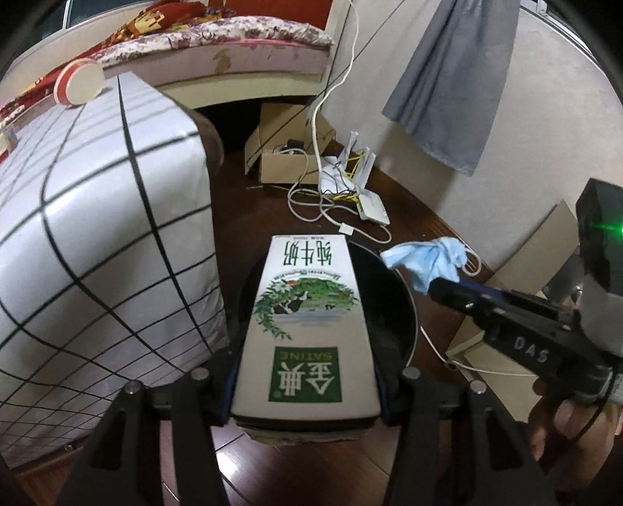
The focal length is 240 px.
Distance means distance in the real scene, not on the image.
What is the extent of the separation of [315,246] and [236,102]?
875 millimetres

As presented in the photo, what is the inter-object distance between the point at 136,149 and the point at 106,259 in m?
0.050

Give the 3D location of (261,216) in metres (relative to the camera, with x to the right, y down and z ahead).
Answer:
(-0.125, -0.142, 0.676)

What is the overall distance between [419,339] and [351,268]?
1.687 ft

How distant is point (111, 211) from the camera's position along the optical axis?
0.070m

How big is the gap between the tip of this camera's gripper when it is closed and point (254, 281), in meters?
0.189

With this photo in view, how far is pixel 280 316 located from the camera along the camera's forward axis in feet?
0.347

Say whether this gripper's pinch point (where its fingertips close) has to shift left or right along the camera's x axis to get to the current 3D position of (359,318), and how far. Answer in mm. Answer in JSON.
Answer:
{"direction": "right", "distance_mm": 26}

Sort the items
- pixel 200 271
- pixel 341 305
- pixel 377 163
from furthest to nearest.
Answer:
1. pixel 377 163
2. pixel 200 271
3. pixel 341 305

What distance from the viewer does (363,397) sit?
7.3 cm

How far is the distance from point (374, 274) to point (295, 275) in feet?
0.830

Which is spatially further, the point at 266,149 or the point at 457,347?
the point at 266,149

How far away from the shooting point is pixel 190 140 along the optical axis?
8.3 cm

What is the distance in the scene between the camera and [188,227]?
0.109 metres

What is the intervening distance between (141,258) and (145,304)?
0.041 metres

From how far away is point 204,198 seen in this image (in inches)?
4.05

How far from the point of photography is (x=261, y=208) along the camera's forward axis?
2.287 ft

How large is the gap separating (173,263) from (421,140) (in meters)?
0.618

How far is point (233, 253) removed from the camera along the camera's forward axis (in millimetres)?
584

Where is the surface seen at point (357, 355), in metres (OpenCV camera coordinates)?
(0.021, 0.036, 0.089)

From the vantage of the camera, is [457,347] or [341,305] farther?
[457,347]

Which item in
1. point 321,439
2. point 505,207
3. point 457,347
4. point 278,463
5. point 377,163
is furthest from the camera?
point 377,163

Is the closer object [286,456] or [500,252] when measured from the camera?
[286,456]

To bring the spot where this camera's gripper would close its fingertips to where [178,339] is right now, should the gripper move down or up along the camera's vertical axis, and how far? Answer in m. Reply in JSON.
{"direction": "down", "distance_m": 0.029}

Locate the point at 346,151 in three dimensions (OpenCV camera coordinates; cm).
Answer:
(16.6, -44.8, 84.5)

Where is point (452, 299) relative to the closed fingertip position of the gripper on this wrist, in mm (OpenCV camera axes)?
(98, -12, 3)

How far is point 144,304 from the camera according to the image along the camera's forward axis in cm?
12.1
